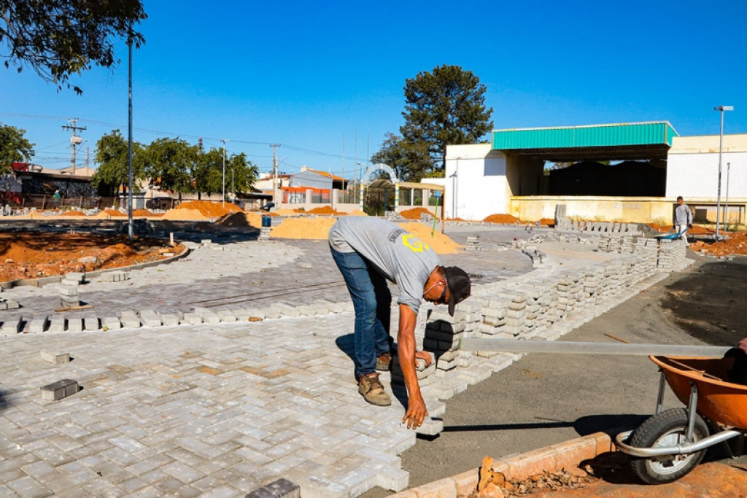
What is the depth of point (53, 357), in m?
5.125
